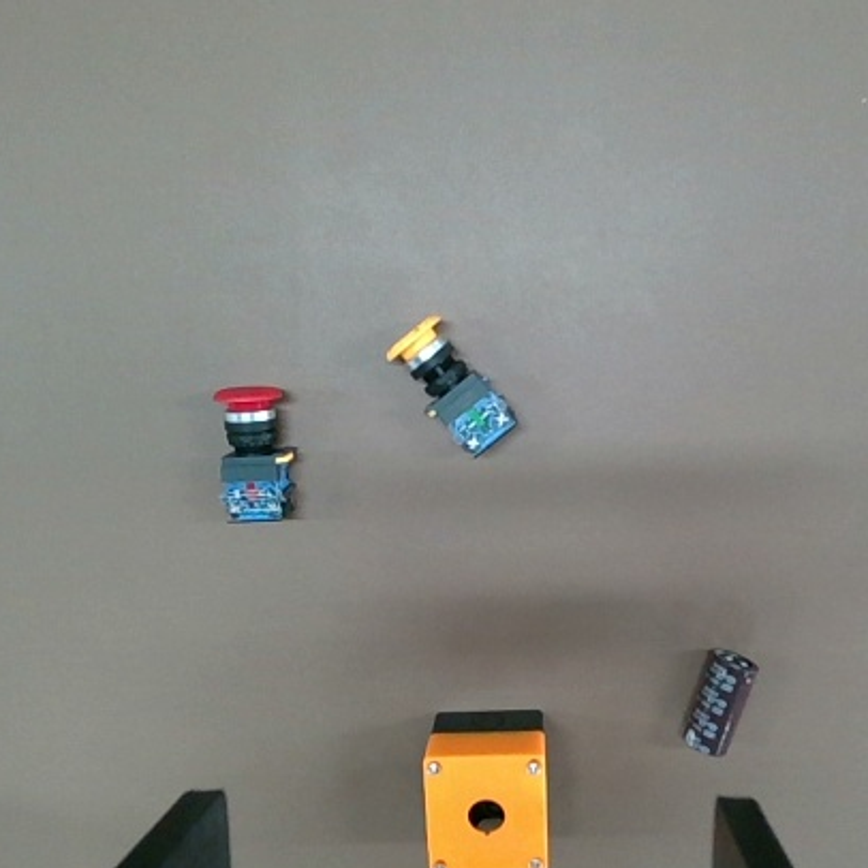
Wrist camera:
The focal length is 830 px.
From the viewpoint of someone facing the lens, which side is the orange-capped button at x=447, y=385 on when compared to the small black cylinder at x=719, y=702, right or left?
Answer:
right
To swap the places of the orange-capped button at x=447, y=385 and the small black cylinder at x=719, y=702, which way in the image must the small black cylinder at x=719, y=702 move, left or right?
Answer:
left
Does a leftward nudge carry the red-capped button at x=253, y=454 away from the centre or toward the centre of the image?
Answer:
away from the centre
Which half of the photo could you skip when looking for the red-capped button at x=253, y=454, left or right?
Answer:
right
